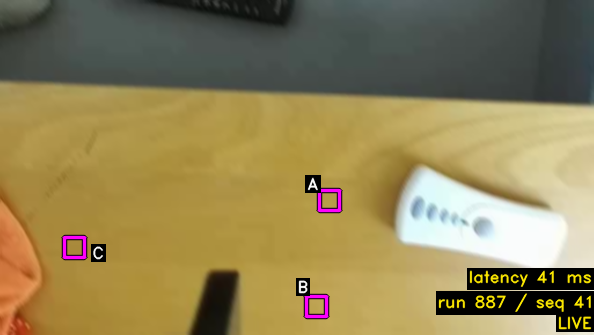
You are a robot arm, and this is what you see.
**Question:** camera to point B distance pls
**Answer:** Point B appears at a camera distance of 563 millimetres.

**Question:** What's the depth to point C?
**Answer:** Point C has a depth from the camera of 555 millimetres.

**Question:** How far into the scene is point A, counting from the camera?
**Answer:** Point A has a depth from the camera of 548 millimetres.

